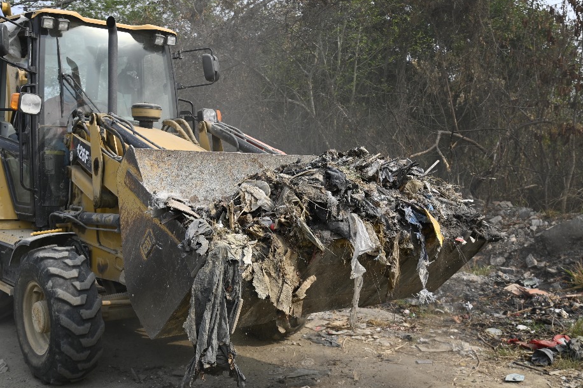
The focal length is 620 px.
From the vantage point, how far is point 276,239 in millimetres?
3693

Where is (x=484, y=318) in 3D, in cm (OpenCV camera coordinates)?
(197, 127, 640)

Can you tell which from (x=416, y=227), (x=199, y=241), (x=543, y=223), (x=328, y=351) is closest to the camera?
(x=199, y=241)

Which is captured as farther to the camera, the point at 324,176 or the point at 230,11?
the point at 230,11

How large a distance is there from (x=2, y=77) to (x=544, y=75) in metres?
7.62

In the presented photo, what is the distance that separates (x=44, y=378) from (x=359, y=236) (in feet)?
8.48

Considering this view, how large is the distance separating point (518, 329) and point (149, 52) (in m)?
4.53

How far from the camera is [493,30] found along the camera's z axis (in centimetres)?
1021

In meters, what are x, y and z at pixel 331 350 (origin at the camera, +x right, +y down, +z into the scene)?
(0.36, 1.38, 5.55)

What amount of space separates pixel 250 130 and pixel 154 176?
322 inches

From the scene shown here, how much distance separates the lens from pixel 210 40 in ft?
42.9

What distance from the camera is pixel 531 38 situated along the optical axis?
32.9 ft

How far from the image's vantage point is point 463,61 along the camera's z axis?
1027cm

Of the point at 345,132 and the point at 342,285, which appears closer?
the point at 342,285

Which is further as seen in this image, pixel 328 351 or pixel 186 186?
pixel 328 351

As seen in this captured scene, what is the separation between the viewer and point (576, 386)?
15.6 feet

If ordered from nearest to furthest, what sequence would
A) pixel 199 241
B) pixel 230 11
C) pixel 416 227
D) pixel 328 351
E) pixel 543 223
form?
pixel 199 241, pixel 416 227, pixel 328 351, pixel 543 223, pixel 230 11

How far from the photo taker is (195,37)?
44.2ft

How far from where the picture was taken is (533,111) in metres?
9.79

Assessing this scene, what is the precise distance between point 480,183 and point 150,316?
24.2ft

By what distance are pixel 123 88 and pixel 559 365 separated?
180 inches

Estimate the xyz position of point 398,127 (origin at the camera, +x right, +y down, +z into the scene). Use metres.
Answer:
(1.82, -1.13, 10.66)

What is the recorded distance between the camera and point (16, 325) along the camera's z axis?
499cm
